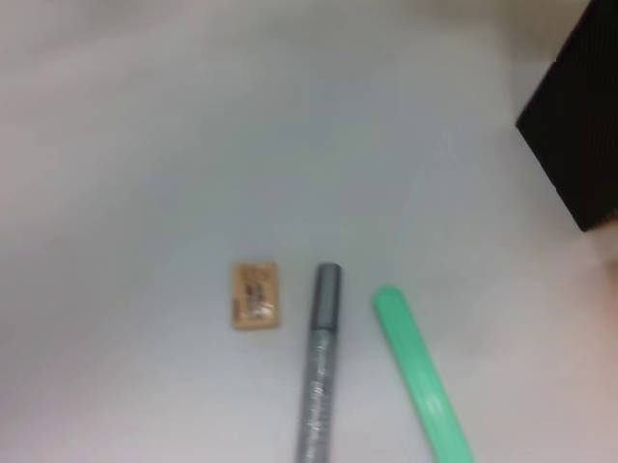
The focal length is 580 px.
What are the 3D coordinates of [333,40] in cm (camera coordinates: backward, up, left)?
(-35.0, 11.5, -1.1)

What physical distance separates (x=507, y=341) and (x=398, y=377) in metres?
0.056

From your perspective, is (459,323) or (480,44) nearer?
(459,323)

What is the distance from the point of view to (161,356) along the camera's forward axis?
0.925 ft

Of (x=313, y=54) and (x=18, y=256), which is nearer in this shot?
(x=18, y=256)

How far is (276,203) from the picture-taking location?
1.019ft

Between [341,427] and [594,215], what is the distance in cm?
16.0

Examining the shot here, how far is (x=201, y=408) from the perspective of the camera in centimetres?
27.4

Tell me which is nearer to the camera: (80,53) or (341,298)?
(341,298)

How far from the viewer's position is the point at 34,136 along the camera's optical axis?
326mm

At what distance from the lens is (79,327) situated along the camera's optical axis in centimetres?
28.7

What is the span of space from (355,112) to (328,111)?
0.050 feet

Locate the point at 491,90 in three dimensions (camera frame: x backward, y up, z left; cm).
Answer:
(-33.6, 8.2, -10.0)

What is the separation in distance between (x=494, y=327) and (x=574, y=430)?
57 mm

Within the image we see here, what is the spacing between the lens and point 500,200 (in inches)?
12.25

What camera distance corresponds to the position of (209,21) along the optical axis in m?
0.358

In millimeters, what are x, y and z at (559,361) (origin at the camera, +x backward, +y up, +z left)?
(-282, -61, -116)

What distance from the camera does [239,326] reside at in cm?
28.3

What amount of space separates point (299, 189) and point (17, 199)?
0.149 metres

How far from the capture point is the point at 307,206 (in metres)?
0.310

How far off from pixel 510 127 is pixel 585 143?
58 millimetres
